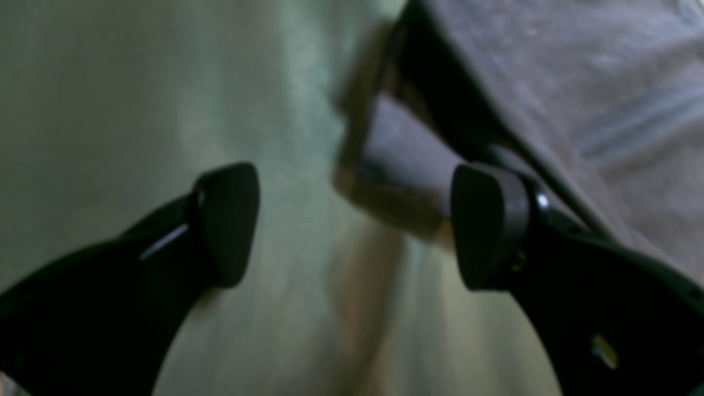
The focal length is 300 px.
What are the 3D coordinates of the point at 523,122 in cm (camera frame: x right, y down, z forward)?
(8.7, -4.1, 15.7)

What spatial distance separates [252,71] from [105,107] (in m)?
0.06

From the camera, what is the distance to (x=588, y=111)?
0.557 ft

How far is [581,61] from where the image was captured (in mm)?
165

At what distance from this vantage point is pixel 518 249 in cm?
7.4

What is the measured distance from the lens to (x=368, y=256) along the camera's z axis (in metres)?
0.14

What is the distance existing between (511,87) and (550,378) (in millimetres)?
167

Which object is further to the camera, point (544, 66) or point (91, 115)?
point (544, 66)

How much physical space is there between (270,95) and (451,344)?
149 mm

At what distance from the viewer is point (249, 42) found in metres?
0.13

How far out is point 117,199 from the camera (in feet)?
0.37

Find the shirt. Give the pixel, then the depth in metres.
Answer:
[550,82], 0.165 metres

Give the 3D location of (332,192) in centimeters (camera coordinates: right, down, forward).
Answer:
(-1.2, -0.4, 13.7)

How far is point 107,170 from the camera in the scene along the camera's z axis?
0.11 meters

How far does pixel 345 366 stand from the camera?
5.36 inches

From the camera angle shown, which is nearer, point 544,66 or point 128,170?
point 128,170

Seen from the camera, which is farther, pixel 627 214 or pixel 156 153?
pixel 627 214

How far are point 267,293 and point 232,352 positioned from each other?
0.088ft
